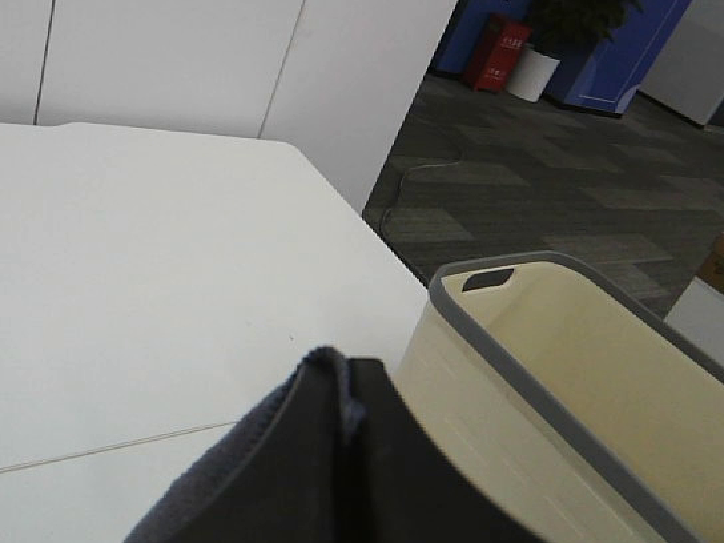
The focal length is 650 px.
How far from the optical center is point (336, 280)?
903 millimetres

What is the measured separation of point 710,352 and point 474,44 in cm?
368.0

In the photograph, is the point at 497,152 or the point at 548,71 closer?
the point at 497,152

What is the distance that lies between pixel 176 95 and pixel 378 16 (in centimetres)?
41.5

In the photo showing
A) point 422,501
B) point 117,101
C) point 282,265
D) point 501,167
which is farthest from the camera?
point 501,167

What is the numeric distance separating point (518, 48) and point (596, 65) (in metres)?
0.765

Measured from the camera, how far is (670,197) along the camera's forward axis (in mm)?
4376

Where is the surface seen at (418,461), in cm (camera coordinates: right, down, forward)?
(0.7, 2.4, 8.5)

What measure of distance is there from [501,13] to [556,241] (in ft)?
8.007

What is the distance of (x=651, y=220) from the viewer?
153.73 inches

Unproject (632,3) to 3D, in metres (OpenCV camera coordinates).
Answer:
(1.989, -1.975, 4.844)

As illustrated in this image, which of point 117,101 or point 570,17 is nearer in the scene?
point 117,101

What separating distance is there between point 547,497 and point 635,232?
11.325ft

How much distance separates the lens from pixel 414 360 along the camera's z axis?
593 mm

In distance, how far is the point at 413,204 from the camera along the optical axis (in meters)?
2.956

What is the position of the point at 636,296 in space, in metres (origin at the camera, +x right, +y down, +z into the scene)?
(1.212, 0.105, 2.981)

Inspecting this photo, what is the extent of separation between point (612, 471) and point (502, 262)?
24.7 centimetres

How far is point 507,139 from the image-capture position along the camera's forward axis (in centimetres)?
422.4

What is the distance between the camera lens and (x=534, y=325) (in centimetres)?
73.1

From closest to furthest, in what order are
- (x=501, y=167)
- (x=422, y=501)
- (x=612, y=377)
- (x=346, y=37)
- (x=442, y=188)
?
(x=422, y=501), (x=612, y=377), (x=346, y=37), (x=442, y=188), (x=501, y=167)

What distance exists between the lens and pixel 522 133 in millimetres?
4452

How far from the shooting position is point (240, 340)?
730 mm

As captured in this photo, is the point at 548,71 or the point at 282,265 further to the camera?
the point at 548,71
